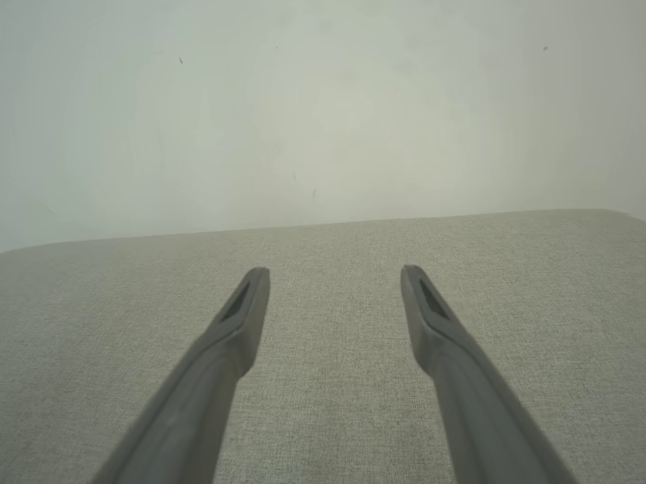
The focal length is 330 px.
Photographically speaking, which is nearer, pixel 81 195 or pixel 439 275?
pixel 439 275

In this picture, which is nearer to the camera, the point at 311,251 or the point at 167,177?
the point at 311,251

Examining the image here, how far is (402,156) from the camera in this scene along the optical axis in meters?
0.592

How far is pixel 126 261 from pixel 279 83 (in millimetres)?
366

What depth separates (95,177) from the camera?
702mm

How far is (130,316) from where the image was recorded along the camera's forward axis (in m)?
0.323

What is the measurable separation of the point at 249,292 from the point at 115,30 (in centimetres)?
68.1

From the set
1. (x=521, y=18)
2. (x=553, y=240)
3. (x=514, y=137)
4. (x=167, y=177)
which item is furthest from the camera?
(x=167, y=177)

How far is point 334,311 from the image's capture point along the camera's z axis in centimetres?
28.6

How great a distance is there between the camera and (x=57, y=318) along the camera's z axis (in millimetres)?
339

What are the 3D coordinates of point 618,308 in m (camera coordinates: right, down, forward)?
(0.242, 0.053, 0.246)

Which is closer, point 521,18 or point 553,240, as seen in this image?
point 553,240

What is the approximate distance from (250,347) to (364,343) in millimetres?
176

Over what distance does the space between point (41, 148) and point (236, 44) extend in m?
0.460

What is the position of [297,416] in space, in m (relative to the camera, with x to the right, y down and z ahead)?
(-0.017, 0.112, 0.206)

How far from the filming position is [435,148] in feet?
1.897

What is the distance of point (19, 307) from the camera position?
0.373 m

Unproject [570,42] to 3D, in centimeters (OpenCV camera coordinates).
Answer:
(37.4, -30.5, 48.4)

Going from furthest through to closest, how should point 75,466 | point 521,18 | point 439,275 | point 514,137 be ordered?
point 514,137
point 521,18
point 439,275
point 75,466

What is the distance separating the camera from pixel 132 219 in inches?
28.79

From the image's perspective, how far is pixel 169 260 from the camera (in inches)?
16.88

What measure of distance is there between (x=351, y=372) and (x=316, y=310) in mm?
75

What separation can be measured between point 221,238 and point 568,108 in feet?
1.914
